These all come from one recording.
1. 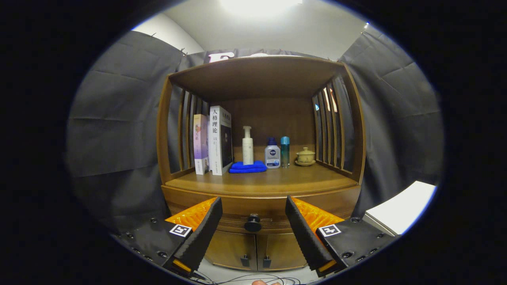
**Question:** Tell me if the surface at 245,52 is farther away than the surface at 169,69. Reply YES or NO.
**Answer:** YES.

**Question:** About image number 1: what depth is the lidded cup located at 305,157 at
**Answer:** About 0.502 m.

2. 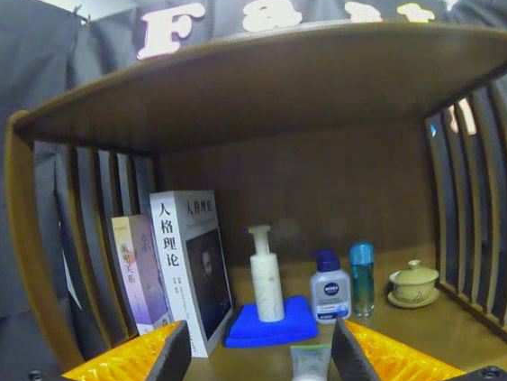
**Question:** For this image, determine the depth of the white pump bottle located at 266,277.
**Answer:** About 0.431 m.

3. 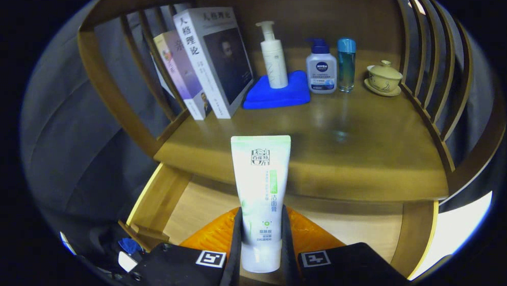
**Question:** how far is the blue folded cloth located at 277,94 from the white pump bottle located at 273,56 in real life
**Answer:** About 0.092 m.

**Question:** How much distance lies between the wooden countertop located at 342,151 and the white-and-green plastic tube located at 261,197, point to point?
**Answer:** About 0.156 m.

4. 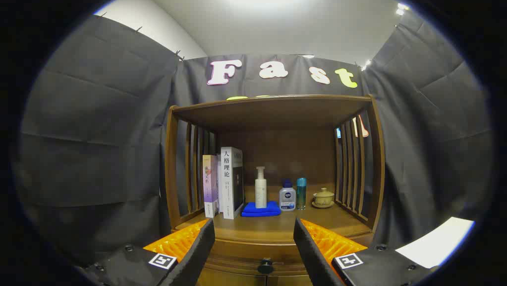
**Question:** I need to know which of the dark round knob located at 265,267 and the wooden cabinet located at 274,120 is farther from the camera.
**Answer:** The wooden cabinet.

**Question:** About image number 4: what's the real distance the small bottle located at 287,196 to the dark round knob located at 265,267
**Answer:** About 0.314 m.

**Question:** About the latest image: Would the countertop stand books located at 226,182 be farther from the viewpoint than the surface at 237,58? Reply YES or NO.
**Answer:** NO.

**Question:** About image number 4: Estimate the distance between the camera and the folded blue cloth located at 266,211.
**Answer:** About 0.502 m.

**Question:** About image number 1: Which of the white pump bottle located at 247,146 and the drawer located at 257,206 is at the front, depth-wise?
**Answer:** The drawer.

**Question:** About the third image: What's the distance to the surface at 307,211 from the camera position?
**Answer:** About 0.260 m.

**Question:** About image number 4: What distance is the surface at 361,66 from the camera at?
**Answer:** About 1.387 m.

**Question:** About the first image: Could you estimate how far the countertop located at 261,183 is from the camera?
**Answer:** About 0.344 m.

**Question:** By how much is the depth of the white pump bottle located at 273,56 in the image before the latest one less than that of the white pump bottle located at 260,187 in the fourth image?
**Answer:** 0.277 m.

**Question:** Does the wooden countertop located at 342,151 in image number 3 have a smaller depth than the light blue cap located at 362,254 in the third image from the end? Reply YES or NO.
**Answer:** YES.

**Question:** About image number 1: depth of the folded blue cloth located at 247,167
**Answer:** About 0.455 m.

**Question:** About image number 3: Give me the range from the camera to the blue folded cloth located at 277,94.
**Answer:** About 0.324 m.

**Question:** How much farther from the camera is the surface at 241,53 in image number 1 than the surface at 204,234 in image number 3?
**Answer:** 0.999 m.

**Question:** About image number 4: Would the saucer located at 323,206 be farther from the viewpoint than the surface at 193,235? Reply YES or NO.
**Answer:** YES.

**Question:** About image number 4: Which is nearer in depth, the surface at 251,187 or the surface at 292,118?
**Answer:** The surface at 292,118.

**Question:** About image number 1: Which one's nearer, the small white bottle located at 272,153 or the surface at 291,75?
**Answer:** The surface at 291,75.

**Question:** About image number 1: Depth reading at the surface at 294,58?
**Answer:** About 0.257 m.

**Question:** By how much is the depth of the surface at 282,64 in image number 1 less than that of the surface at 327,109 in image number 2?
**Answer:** 0.112 m.

